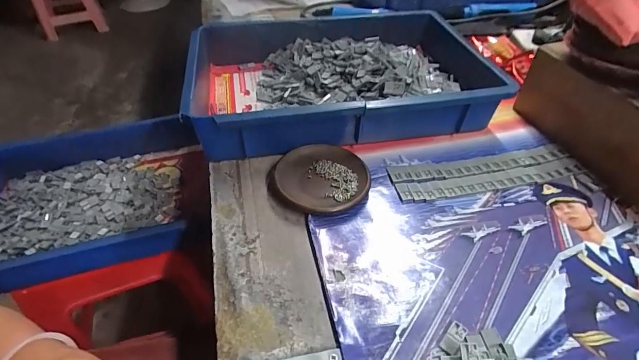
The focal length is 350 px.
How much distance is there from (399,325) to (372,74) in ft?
1.23

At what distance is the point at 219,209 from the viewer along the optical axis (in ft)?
1.34

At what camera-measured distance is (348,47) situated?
59.7 cm

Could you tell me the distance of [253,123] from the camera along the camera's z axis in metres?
0.42

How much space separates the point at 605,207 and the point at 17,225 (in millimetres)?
849

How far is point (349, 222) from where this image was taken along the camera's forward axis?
1.304 ft

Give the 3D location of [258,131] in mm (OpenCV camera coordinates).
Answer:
(-74, -58, 429)

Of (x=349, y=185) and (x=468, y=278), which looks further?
(x=349, y=185)

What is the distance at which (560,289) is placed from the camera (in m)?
0.34

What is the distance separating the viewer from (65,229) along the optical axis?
0.58 m

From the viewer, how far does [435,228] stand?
1.298 feet

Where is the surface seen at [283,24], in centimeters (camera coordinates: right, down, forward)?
(-6.1, -26.0, 59.4)

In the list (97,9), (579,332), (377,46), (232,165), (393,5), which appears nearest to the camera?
(579,332)

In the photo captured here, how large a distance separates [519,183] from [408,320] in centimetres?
24.2

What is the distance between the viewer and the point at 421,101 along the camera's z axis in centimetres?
43.7

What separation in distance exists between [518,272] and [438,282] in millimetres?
84

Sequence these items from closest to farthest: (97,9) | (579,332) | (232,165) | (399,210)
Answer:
1. (579,332)
2. (399,210)
3. (232,165)
4. (97,9)

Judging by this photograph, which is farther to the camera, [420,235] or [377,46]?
[377,46]

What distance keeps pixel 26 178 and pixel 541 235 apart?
0.85 meters

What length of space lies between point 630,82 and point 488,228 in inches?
9.52

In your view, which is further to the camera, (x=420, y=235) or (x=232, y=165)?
(x=232, y=165)

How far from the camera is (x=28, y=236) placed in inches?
22.24

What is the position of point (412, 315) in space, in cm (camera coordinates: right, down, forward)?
(8.4, 12.3, 32.1)
